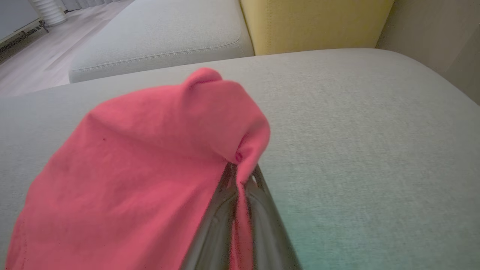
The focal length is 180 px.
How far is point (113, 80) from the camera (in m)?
0.342
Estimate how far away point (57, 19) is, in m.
2.350
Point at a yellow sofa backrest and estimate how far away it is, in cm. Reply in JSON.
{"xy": [294, 25], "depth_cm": 41.3}
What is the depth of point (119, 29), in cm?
57.6
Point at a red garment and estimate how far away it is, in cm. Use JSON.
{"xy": [147, 158], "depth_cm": 10.4}
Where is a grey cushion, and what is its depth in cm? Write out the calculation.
Pixel: (165, 33)
Endpoints: (86, 44), (243, 20)
Size in pixels = √((243 - 86)² + (44 - 20)²) = 159 px
Real size ≈ 50.3 cm
Distance = focal length · real size / size in pixels = 180 · 50.3 / 159 = 56.9 cm
